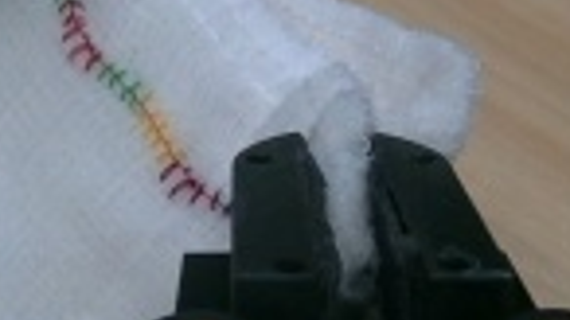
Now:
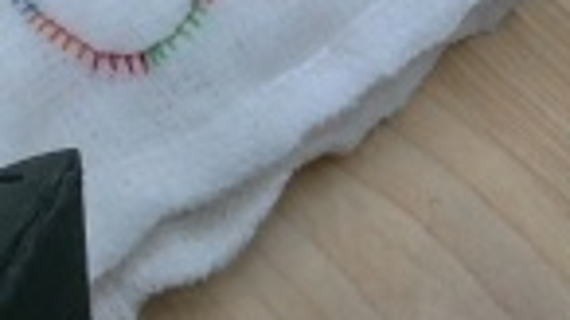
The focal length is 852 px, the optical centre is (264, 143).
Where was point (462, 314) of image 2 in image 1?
out of view
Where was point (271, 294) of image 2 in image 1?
out of view
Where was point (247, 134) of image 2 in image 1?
out of view
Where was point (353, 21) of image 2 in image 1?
out of view
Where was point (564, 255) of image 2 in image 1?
out of view
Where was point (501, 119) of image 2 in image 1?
out of view
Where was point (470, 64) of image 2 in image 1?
out of view
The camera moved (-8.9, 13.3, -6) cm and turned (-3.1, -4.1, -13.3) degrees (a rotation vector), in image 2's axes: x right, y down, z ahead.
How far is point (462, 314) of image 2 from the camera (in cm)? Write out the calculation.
In image 1: out of view, so can't triangulate
Depth ≈ 15.6 cm
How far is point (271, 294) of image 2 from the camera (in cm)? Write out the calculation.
In image 1: out of view, so can't triangulate
Depth ≈ 15.3 cm
